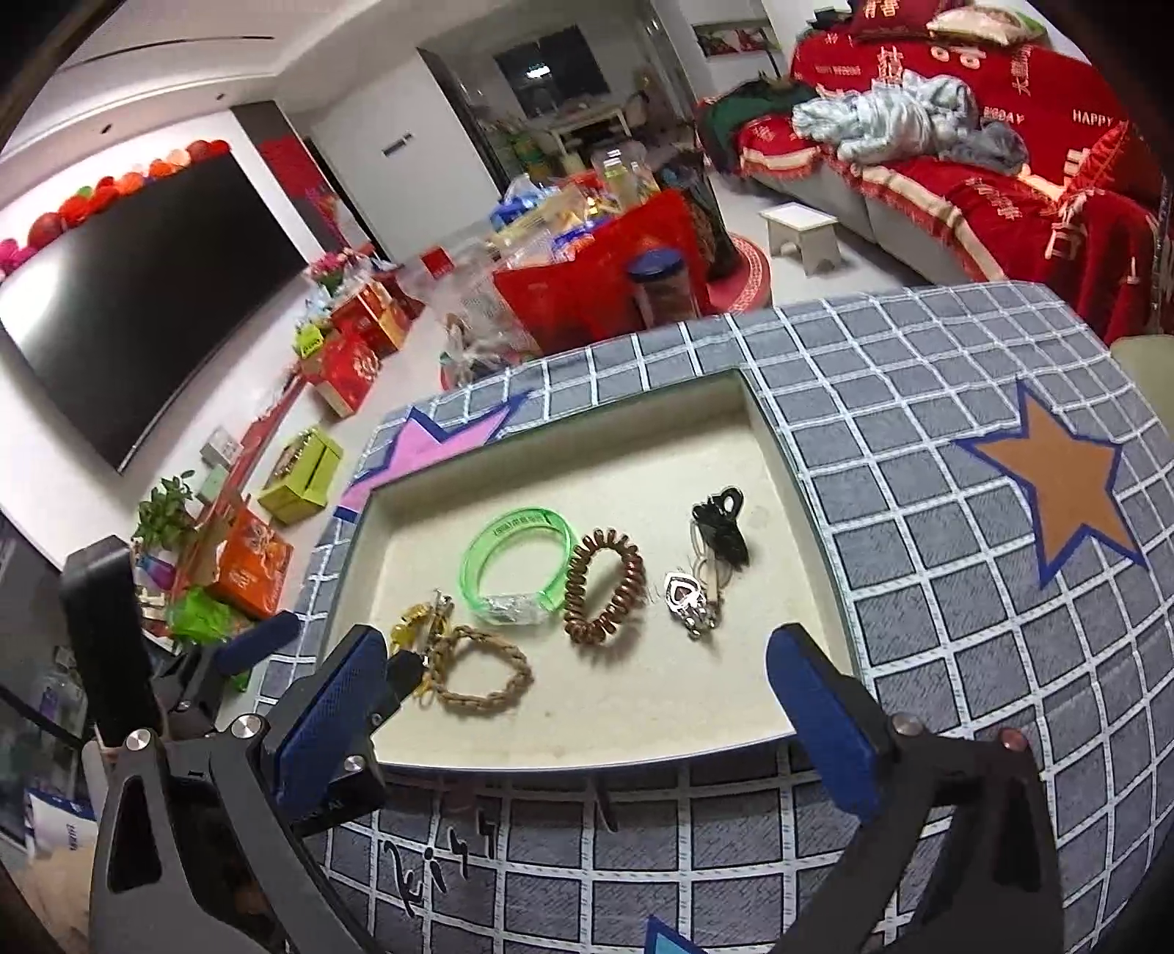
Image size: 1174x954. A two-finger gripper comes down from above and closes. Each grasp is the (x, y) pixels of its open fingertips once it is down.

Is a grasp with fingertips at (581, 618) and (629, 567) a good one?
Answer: No

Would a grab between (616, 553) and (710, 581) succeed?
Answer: No

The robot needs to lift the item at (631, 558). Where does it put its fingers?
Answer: [[557, 647], [651, 539]]

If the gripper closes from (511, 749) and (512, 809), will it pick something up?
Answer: Yes

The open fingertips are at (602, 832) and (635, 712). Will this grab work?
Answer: Yes

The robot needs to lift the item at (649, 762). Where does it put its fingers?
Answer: [[567, 751], [568, 805]]

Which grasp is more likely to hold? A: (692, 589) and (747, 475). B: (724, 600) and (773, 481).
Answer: A

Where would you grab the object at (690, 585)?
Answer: [[680, 545], [759, 497]]

